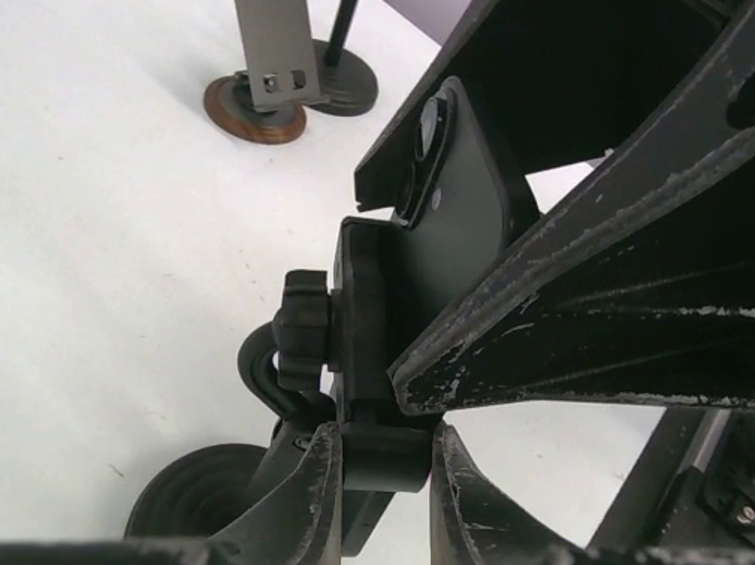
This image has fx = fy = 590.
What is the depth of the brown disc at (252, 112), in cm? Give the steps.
Actual span ~ 9.1 cm
Edges: (205, 90), (298, 135)
Span in pixels = sqrt((298 - 205)**2 + (135 - 90)**2) = 103 px
Distance from the camera = focal length * actual span / span in pixels = 590 * 9.1 / 103 = 52.1 cm
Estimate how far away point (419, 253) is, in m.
0.152
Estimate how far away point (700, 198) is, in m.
0.098
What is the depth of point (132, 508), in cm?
30.8
